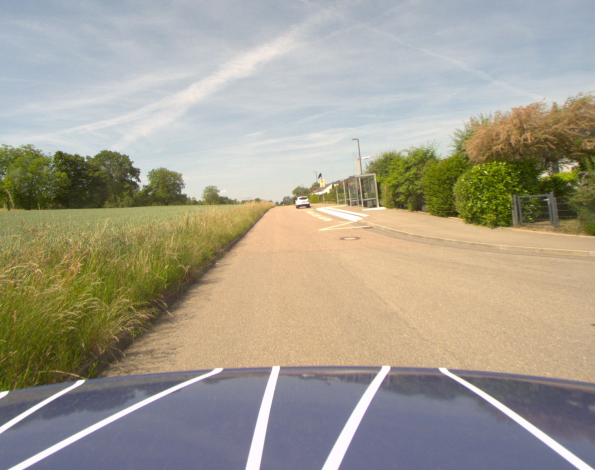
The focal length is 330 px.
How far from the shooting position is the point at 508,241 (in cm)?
1045

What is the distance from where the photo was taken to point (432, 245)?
35.9 ft

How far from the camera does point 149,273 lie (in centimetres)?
506

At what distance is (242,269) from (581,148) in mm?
11726

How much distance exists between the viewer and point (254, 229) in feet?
61.9

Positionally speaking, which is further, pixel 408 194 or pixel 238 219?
pixel 408 194

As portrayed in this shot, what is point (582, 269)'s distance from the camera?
7623 millimetres

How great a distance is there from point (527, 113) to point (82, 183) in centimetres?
7927

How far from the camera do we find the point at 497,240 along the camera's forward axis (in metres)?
10.7

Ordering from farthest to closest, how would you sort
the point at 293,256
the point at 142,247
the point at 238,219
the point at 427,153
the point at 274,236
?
the point at 427,153 > the point at 238,219 > the point at 274,236 > the point at 293,256 > the point at 142,247

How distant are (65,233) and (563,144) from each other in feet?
51.8

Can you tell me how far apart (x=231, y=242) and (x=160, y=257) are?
20.9 ft

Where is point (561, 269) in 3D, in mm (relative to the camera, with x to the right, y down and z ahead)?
(5759, 716, 7683)

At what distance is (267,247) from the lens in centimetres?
1189

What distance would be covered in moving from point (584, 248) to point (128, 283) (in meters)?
11.0

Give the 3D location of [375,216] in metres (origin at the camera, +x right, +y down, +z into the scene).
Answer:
(4.45, -1.14, 19.39)

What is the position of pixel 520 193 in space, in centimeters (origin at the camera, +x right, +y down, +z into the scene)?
(767, -146, 1175)

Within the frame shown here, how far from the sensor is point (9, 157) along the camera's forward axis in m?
58.3

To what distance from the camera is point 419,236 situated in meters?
12.0

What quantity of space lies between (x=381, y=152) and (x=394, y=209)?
6.43 metres

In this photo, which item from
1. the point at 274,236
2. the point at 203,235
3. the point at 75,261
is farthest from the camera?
the point at 274,236

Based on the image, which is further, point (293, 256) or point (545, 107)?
point (545, 107)

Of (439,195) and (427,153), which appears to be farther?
(427,153)
